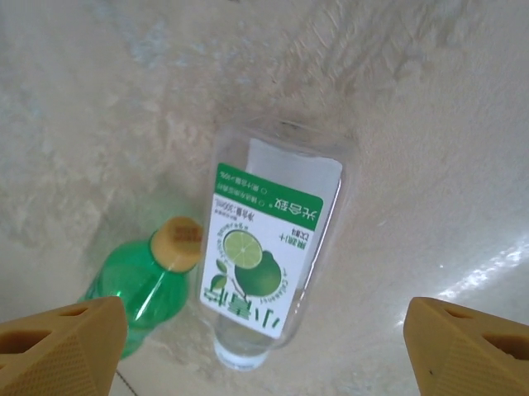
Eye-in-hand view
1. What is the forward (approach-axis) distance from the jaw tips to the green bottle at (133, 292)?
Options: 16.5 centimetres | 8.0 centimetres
8.0 centimetres
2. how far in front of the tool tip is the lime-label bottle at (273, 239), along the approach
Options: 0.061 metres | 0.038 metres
0.061 metres
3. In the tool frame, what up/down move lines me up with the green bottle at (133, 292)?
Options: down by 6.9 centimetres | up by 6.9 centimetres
down by 6.9 centimetres
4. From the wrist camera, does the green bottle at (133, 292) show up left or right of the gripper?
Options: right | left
left
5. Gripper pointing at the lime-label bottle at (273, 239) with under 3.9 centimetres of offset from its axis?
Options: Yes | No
Yes
